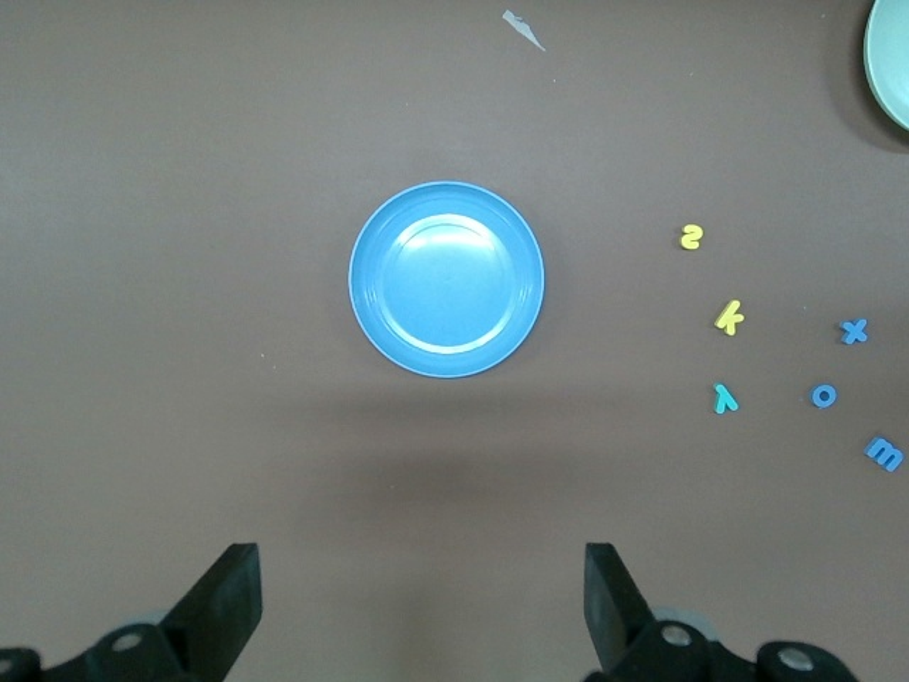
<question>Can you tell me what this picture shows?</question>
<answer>A round plate sits on a plain grey-brown surface with small colourful letter-like pieces to its right, part of a pale teal dish in the top right corner, and two black gripper fingers at the bottom.</answer>
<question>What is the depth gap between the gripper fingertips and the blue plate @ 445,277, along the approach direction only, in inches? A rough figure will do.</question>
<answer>16</answer>
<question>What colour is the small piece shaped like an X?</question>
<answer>The X-shaped piece is blue.</answer>
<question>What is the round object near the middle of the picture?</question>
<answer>A plate</answer>
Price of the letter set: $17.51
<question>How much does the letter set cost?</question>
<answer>The letter set costs $17.51.</answer>
